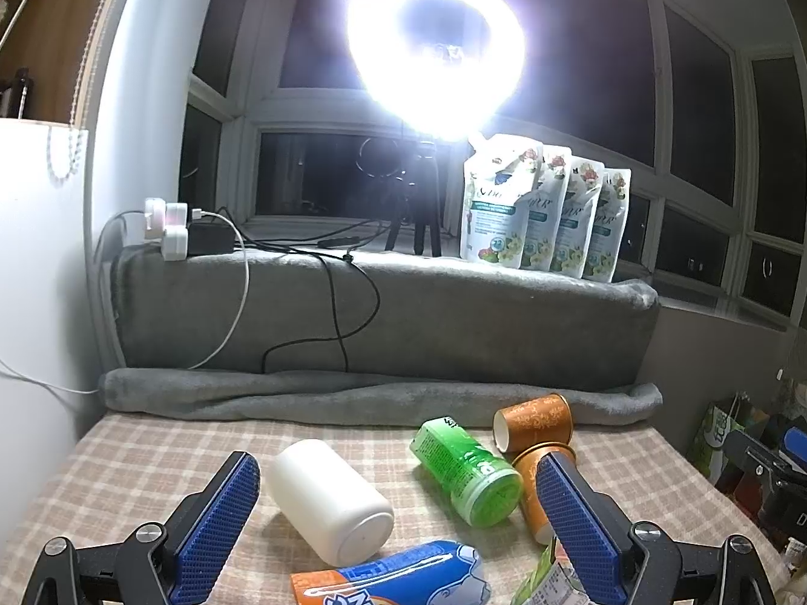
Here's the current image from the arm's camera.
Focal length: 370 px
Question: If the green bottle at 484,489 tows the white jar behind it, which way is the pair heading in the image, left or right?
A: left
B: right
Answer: B

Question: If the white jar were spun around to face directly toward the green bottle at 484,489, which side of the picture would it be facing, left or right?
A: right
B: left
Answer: A

